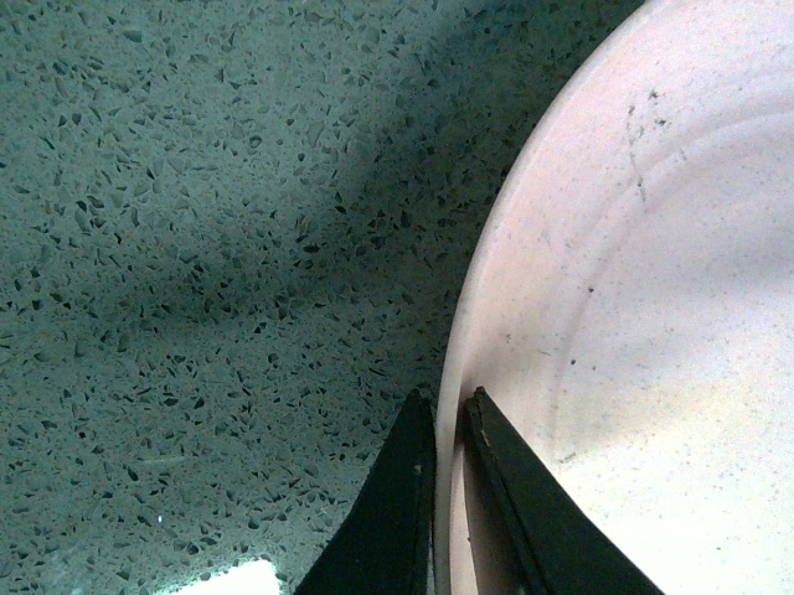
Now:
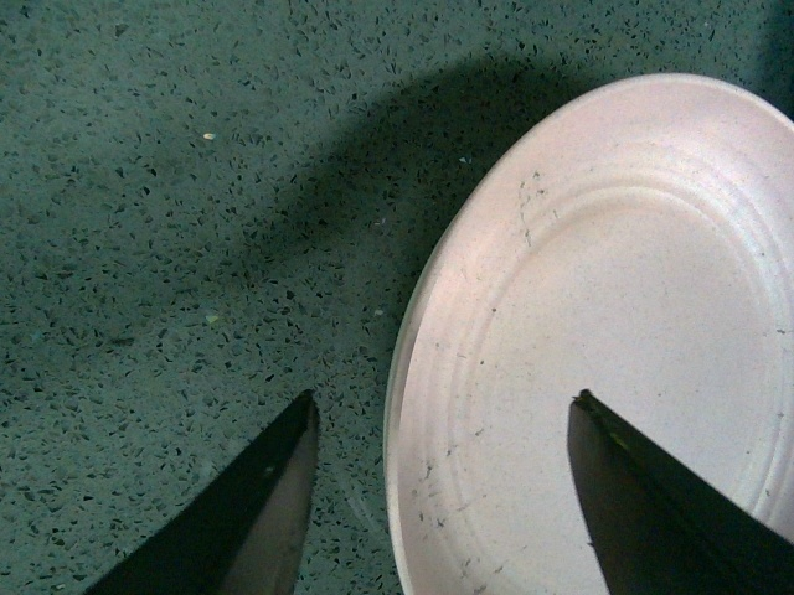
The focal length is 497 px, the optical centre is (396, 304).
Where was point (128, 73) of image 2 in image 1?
out of view
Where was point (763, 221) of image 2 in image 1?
out of view
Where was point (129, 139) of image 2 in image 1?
out of view
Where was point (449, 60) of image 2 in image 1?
out of view
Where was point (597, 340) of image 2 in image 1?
out of view
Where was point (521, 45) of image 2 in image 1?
out of view
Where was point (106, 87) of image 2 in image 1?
out of view
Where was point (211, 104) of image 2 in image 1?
out of view
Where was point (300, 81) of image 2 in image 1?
out of view
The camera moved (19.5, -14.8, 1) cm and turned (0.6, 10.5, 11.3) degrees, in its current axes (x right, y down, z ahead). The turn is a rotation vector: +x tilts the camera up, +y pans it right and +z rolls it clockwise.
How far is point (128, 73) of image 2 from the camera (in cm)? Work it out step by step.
In image 1: out of view, so can't triangulate
Estimated depth ≈ 14.7 cm
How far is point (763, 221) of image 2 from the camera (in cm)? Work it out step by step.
In image 1: out of view, so can't triangulate
Estimated depth ≈ 19.9 cm
